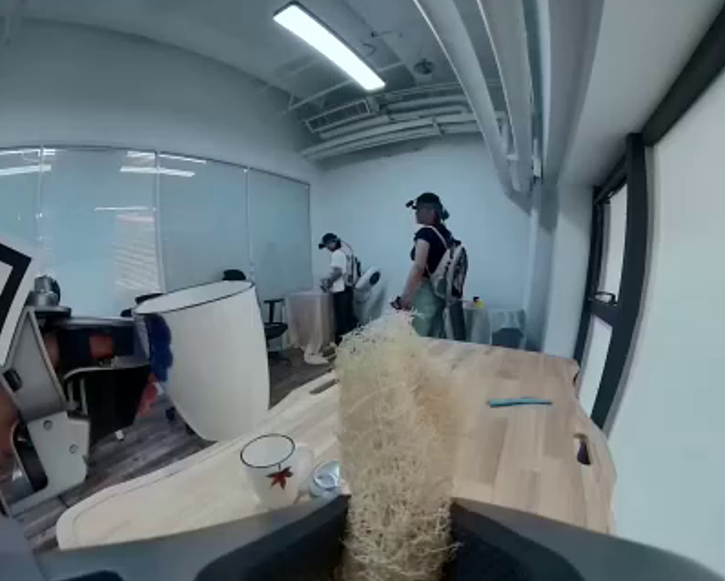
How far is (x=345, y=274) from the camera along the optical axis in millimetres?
3652

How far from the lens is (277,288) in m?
3.760

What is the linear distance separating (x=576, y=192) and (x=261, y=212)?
3371 mm

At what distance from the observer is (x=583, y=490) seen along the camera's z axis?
283mm

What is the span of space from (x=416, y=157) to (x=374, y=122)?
2.200ft

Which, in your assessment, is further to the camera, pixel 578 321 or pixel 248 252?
pixel 248 252

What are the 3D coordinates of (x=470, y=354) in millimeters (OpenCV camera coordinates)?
(436, 245, 1031)

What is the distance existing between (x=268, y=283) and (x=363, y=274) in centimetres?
126.6

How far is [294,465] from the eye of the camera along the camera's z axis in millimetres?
326

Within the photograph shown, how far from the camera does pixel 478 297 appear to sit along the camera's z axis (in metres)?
3.067

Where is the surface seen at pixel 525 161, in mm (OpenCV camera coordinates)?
(1307, -1147, 2075)

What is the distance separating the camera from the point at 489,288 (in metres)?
3.035

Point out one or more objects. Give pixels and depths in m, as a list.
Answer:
- loofah scrubber (399, 423): 0.087 m

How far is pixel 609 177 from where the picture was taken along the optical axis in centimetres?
138.7

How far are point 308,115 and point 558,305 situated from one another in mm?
3828

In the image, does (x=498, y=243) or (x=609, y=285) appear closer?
(x=609, y=285)

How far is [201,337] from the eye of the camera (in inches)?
5.38

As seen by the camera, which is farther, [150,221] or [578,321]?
[150,221]
